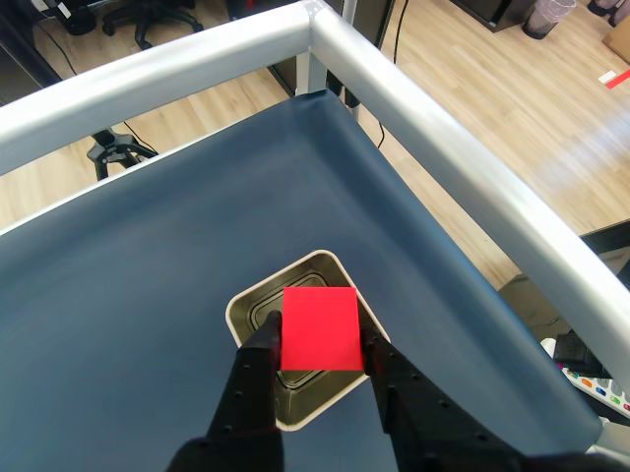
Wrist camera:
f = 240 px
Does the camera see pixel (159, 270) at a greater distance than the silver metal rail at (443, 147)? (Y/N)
Y
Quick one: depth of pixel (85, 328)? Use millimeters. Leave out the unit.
206
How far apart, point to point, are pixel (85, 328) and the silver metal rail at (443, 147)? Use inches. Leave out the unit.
13
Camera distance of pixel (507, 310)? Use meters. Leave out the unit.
0.22
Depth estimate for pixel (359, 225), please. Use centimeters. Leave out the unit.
24
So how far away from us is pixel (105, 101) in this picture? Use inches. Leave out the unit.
7
